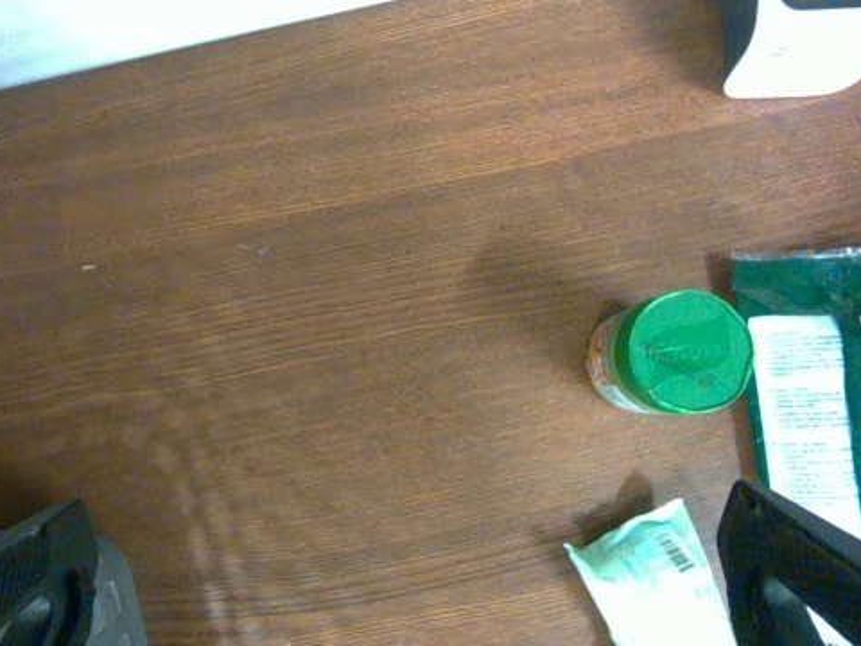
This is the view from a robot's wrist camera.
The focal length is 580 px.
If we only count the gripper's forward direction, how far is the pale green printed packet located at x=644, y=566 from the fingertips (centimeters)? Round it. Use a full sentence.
The forward distance from the fingertips along the gripper's pointing direction to the pale green printed packet located at x=644, y=566 is 17 cm.
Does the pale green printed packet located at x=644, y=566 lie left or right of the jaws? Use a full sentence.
The pale green printed packet located at x=644, y=566 lies to the gripper's right.
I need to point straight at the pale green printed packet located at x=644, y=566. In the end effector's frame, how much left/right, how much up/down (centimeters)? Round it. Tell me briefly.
Go 15 cm right and 21 cm down.
